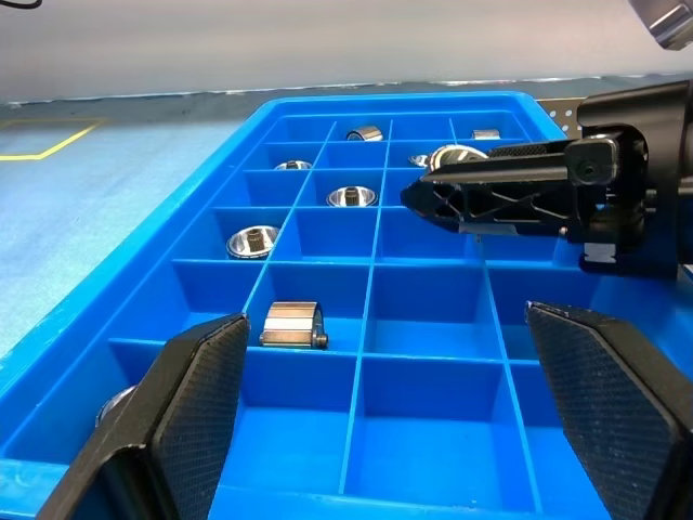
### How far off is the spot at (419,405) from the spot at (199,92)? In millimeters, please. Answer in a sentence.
The vector from the spot at (199,92) to the spot at (419,405) has a length of 658 mm.

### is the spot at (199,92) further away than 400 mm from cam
yep

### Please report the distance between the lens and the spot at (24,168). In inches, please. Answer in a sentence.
The spot at (24,168) appears at a camera distance of 17.9 in.

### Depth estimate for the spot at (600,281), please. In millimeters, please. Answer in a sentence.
The distance between the lens and the spot at (600,281) is 184 mm.

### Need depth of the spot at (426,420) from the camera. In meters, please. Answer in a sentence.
The estimated depth of the spot at (426,420) from the camera is 0.168 m.

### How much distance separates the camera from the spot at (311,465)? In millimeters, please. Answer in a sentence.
From the viewpoint of this photo, the spot at (311,465) is 158 mm away.

